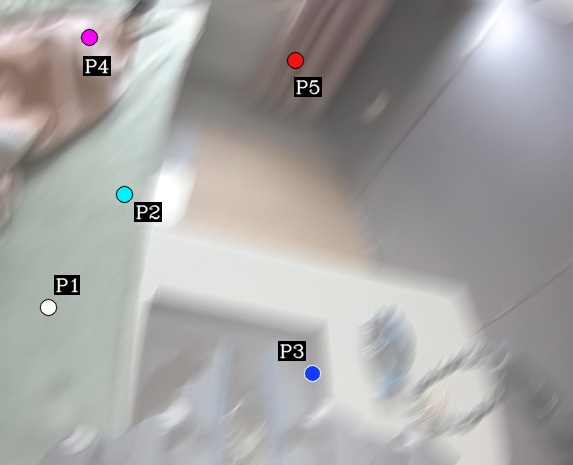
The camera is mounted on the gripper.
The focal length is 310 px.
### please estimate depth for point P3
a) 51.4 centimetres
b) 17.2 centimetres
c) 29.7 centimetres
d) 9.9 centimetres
b

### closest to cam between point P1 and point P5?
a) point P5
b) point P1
b

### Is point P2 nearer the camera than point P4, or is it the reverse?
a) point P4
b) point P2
b

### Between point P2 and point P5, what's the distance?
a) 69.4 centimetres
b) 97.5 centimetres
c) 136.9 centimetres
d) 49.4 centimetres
c

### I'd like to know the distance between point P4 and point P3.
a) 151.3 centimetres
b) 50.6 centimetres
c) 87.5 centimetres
b

